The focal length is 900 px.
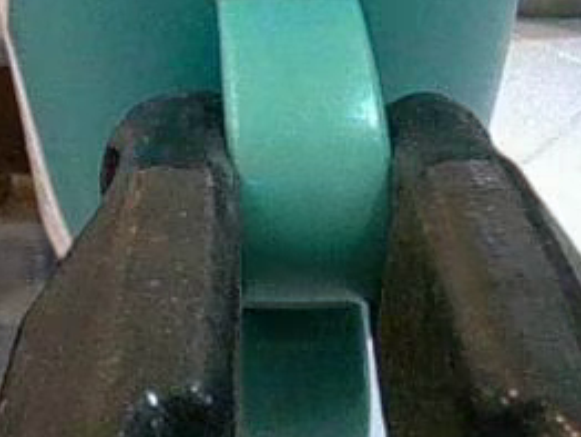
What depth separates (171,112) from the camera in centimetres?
8.8

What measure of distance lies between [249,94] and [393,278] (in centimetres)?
2.1

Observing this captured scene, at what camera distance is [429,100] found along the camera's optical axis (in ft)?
0.306

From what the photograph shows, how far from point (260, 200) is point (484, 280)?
0.022 meters

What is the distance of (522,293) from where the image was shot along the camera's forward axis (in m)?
0.066

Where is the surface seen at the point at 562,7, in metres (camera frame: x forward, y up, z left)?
(0.450, 0.105, -0.134)

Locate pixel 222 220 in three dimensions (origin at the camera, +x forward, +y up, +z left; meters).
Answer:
(0.073, 0.000, 0.005)

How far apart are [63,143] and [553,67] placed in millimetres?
315

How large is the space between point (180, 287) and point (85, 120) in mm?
62

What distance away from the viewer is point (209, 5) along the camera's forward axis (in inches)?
3.73

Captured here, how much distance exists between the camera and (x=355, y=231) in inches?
3.24

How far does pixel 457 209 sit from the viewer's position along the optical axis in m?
0.074

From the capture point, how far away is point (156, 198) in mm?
73

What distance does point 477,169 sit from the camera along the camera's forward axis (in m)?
0.079

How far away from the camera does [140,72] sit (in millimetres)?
105

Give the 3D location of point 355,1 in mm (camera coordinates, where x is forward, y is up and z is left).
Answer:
(91, 22, -7)
